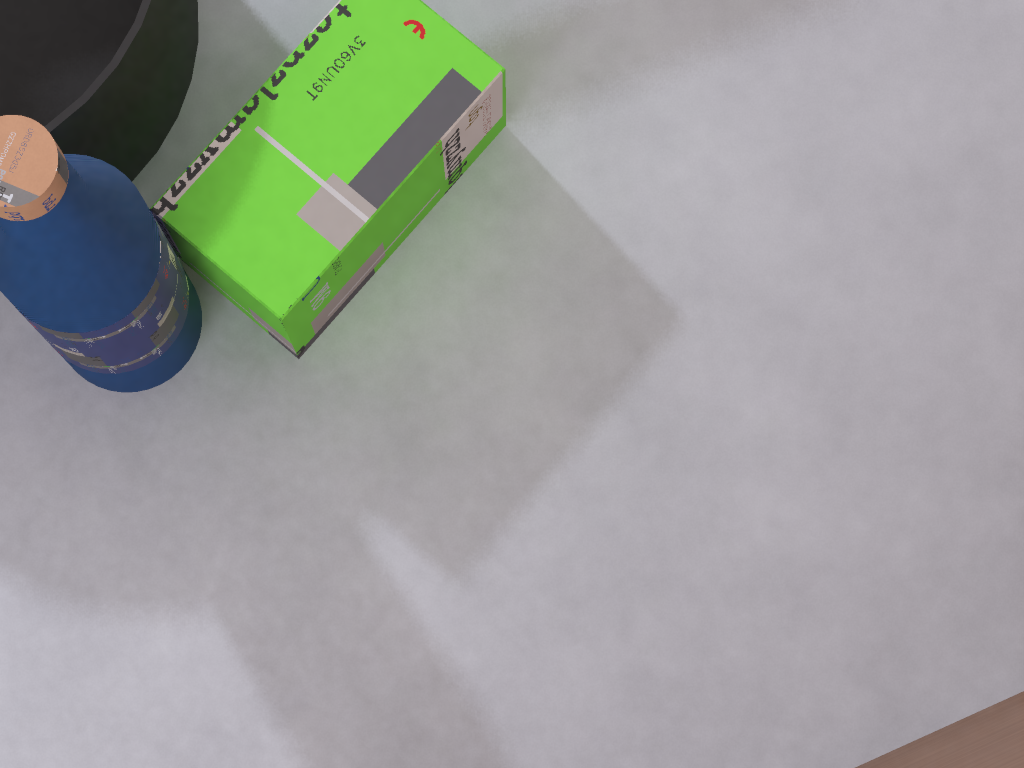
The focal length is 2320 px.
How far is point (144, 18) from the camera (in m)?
0.856
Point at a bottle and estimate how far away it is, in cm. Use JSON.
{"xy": [91, 264], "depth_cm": 79.1}
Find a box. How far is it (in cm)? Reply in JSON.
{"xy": [334, 163], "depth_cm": 88.9}
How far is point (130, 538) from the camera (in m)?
0.936
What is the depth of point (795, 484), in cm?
94.1
